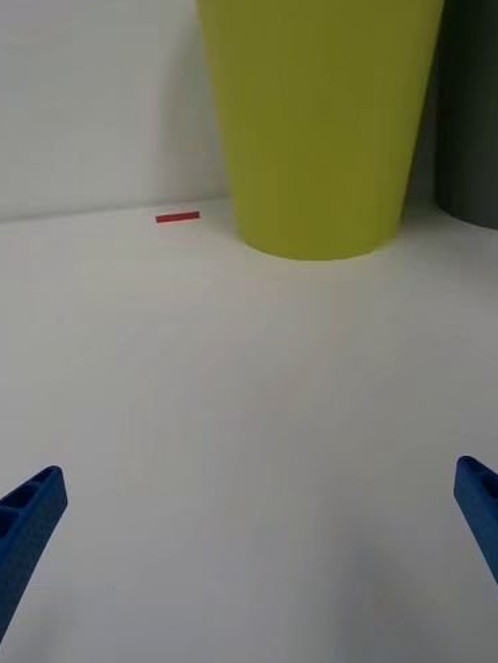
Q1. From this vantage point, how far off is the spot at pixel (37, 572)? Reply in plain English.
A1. It's 232 mm away.

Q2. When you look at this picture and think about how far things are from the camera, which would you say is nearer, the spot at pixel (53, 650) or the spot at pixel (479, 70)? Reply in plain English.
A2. The spot at pixel (53, 650) is the nearer one.

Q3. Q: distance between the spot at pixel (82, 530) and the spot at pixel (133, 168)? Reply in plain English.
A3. Estimated: 419 mm.

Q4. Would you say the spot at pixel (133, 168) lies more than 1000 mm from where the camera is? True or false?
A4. false

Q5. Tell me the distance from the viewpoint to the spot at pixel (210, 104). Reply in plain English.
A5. Close to 538 mm.

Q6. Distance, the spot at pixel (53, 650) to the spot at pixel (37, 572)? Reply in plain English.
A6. It comes to 36 mm.

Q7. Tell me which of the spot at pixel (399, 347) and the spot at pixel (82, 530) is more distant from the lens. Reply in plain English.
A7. I'd go with the spot at pixel (399, 347).

